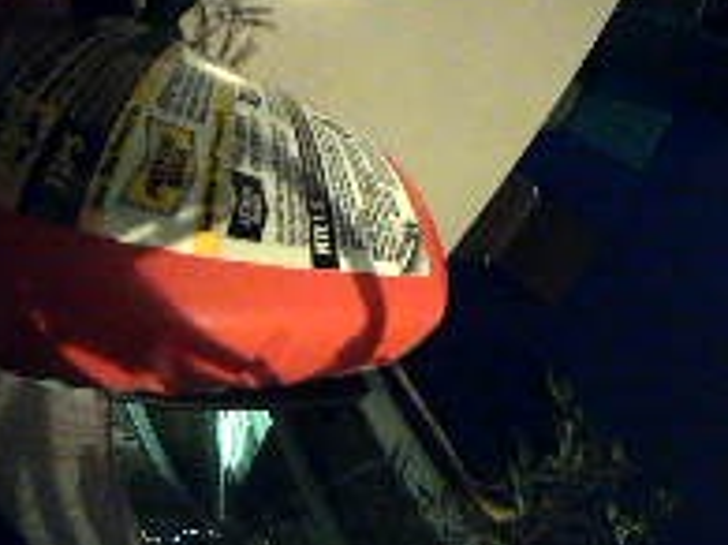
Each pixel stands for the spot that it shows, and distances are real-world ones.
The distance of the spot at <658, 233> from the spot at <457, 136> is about 123.5 centimeters.
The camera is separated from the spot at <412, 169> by 32.6 centimeters.
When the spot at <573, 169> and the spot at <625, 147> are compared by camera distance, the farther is the spot at <573, 169>.
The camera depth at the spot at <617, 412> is 100.9 centimeters.
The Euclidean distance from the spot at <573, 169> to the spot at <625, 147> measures 29.6 centimeters.
